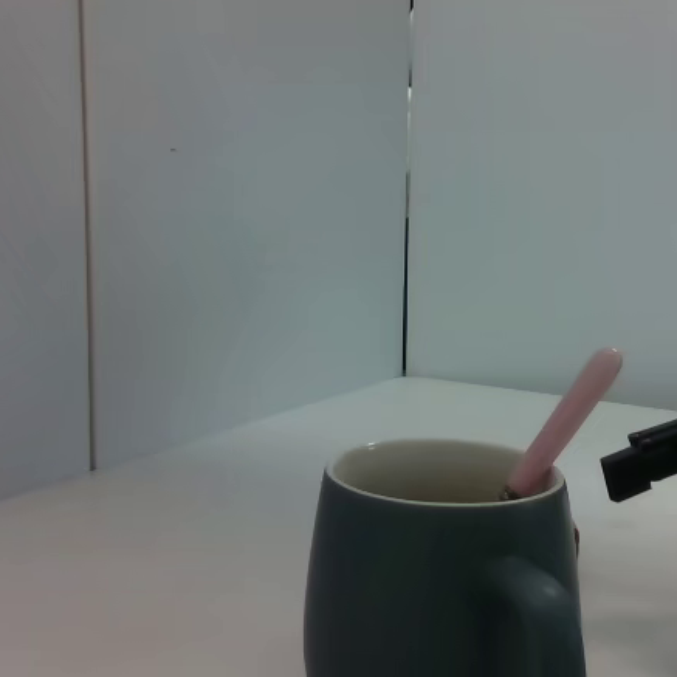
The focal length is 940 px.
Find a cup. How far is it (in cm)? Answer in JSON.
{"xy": [440, 580], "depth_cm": 26.5}
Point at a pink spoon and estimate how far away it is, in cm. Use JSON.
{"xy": [530, 476], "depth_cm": 31.5}
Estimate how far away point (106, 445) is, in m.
0.627
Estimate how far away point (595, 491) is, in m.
0.590
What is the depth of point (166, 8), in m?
0.642
